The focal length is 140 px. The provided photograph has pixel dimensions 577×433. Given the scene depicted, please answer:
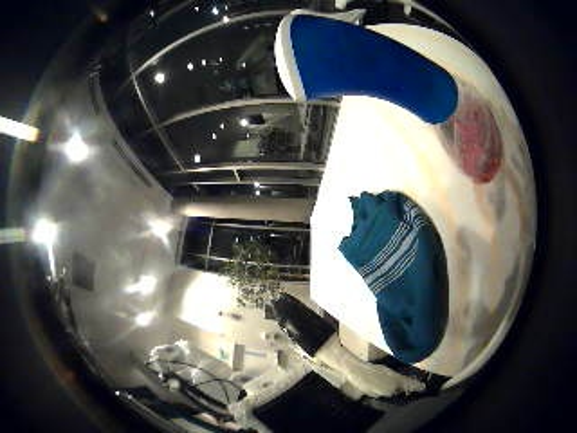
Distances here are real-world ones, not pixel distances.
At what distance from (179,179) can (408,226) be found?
4150 mm

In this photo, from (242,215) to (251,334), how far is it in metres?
2.60

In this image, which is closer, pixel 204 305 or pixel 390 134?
pixel 390 134

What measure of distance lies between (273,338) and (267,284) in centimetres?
136.7

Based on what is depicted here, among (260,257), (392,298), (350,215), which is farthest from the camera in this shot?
(260,257)

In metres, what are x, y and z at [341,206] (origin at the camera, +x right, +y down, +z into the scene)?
(0.264, -0.031, 0.650)

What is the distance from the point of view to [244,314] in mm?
2419

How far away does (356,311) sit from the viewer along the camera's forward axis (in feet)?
1.21

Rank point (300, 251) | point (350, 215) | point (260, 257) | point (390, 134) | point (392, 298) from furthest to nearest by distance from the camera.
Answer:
point (300, 251)
point (260, 257)
point (350, 215)
point (390, 134)
point (392, 298)

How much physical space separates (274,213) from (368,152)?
8.524 feet

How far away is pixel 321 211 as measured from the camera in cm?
111.2

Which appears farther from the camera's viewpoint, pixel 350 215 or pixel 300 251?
pixel 300 251

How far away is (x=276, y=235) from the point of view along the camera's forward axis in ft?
11.87

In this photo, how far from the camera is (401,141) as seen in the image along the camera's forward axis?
0.23 meters

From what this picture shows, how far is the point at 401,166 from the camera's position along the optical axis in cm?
24.6

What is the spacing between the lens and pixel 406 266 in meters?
0.19

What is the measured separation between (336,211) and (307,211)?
2160 millimetres

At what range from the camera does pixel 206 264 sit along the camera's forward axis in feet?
9.98

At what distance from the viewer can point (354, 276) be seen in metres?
0.44

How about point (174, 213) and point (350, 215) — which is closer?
point (350, 215)

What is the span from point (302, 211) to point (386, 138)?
2605 mm

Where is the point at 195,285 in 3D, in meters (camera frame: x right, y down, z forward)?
(-2.211, 1.753, 2.662)

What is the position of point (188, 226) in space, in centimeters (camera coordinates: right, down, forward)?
(-291.1, 39.5, 347.9)
